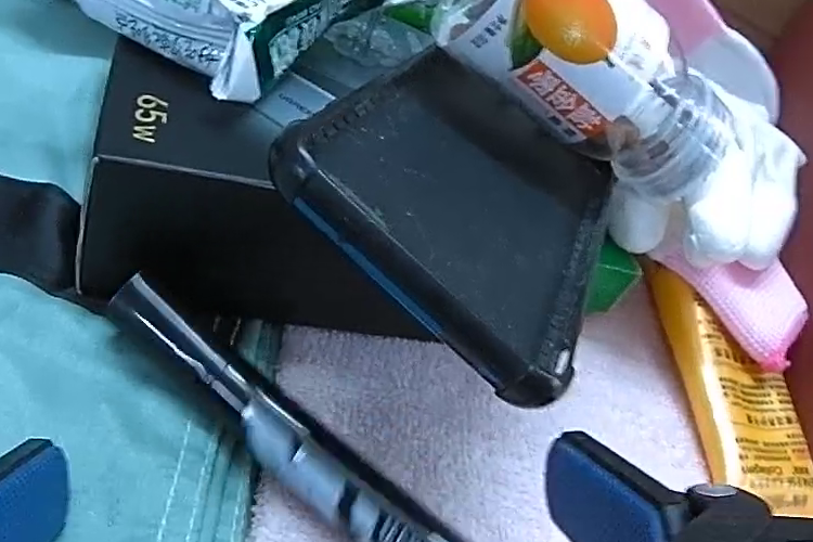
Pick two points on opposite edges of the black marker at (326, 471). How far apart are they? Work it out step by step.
Real span ≈ 1.5 cm
Endpoints: (302, 502), (347, 446)
Span in the image = √((347 − 302)² + (502 − 446)²) = 72 px
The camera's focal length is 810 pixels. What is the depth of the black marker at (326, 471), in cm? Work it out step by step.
Depth = focal length × real span / span in the image = 810 × 1.5 / 72 = 16.9 cm
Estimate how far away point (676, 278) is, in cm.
25.0
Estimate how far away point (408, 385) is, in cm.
20.5
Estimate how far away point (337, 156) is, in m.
0.153
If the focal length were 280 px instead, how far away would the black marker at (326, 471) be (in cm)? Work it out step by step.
Depth = focal length × real span / span in the image = 280 × 1.5 / 72 = 5.8 cm
